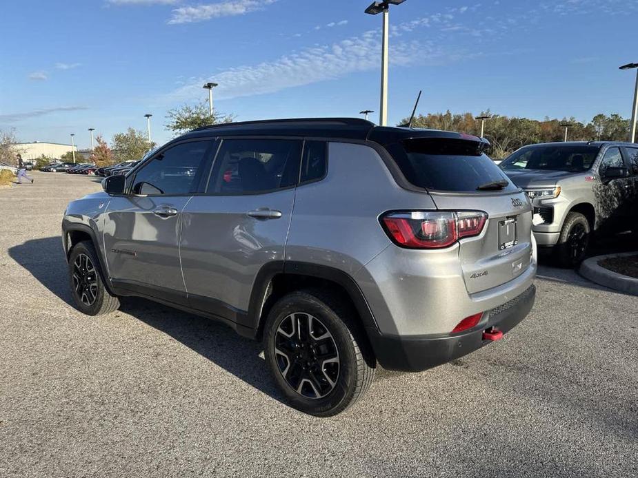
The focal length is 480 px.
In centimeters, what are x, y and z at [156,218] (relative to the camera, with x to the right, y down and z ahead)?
(-131, -16, 387)

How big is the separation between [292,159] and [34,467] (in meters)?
2.27

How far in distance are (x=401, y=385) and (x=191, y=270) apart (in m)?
1.75

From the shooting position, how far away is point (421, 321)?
8.50 ft

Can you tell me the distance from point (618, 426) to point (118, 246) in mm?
4002

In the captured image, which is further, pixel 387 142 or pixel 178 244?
pixel 178 244

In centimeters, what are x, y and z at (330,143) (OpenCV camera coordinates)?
(7, -60, 300)

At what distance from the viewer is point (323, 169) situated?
2969 mm

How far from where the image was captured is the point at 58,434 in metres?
2.82

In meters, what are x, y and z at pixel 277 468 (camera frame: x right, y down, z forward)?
(-0.22, 1.21, 2.52)

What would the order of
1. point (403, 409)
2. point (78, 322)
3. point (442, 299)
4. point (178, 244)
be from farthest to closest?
point (78, 322) > point (178, 244) > point (403, 409) > point (442, 299)

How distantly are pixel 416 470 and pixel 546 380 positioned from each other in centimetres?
149

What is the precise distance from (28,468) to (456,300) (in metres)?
2.44

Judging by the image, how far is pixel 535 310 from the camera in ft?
16.2

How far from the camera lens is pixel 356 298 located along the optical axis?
269 cm

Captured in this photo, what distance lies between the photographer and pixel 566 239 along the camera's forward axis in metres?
6.57

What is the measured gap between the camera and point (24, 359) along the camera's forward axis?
12.5 feet

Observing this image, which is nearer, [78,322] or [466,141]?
[466,141]

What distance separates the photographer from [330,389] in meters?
2.93

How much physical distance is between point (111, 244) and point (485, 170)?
3.28 meters

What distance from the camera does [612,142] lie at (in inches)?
300

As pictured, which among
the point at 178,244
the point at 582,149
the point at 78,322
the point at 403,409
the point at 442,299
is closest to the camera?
the point at 442,299
